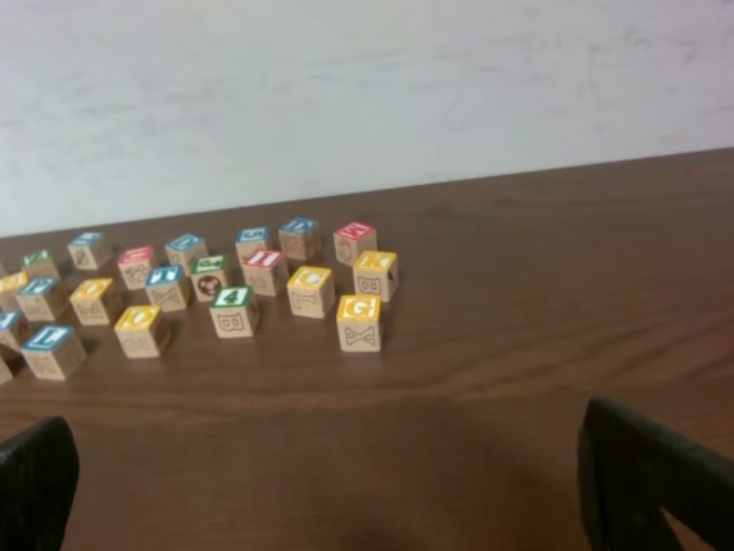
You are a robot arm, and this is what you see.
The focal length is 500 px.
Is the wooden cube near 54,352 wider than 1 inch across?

yep

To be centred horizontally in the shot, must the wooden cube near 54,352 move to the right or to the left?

right

